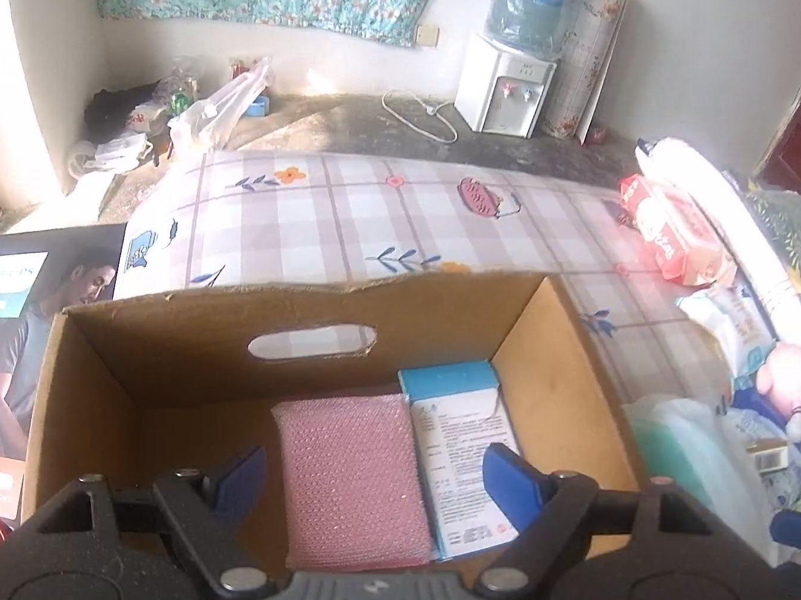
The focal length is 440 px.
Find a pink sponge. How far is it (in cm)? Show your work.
Location: (356, 514)
Opposite edges: (285, 490), (417, 477)
Size in pixels = √((417 − 285)² + (490 − 477)²) = 133 px
Real size ≈ 7.9 cm
Depth = focal length × real size / size in pixels = 440 × 7.9 / 133 = 26.1 cm
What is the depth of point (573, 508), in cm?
7.9
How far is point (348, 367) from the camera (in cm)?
29.3
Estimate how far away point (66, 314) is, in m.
0.190
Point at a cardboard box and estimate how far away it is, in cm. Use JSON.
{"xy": [149, 386], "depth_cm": 25.9}
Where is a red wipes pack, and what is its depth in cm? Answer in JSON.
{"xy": [690, 255], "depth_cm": 41.0}
